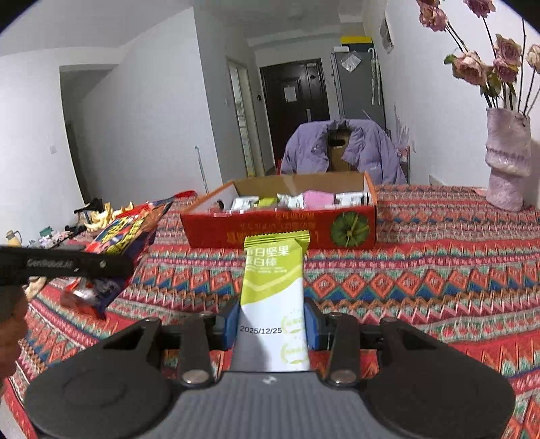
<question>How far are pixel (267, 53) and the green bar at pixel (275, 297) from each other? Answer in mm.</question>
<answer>5093 mm</answer>
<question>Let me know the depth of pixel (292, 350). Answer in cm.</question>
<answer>10.5 cm</answer>
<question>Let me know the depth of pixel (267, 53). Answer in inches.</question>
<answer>146.7 in</answer>
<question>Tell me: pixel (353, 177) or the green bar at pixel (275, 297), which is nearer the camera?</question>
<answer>the green bar at pixel (275, 297)</answer>
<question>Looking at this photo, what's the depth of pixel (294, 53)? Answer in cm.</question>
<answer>363.8 cm</answer>
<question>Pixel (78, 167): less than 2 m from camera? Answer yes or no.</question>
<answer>no</answer>
